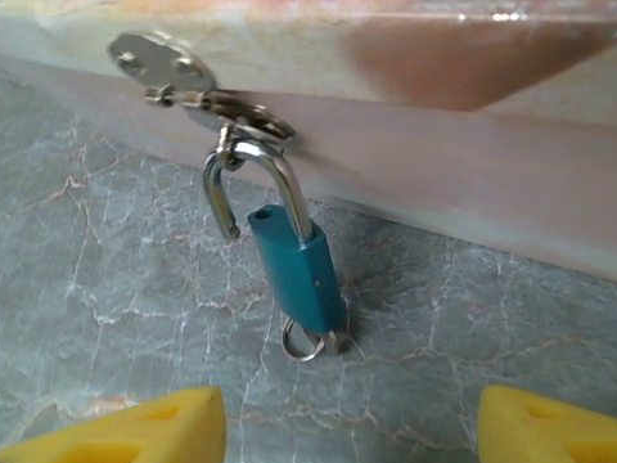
**What is the distance between the camera and the key at (307, 342)? Use m. No need to be exact. Format: JSON**
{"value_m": 0.14}

**What's the camera's distance to the hasp at (178, 76)? Use m. No need to be exact. Format: JSON**
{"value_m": 0.08}

**Give the depth of the table at (48, 290) relative to the camera. Use m. No need to be exact. Format: JSON**
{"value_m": 0.21}

**Quick one: how much further out is the padlock at (301, 277) than point (460, 162)? Use m. No need to be exact. Format: JSON**
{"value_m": 0.03}

**Estimate the distance that separates the padlock at (301, 277) and the table at (48, 290). Use m. No need to be exact. Format: JSON**
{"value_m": 0.14}

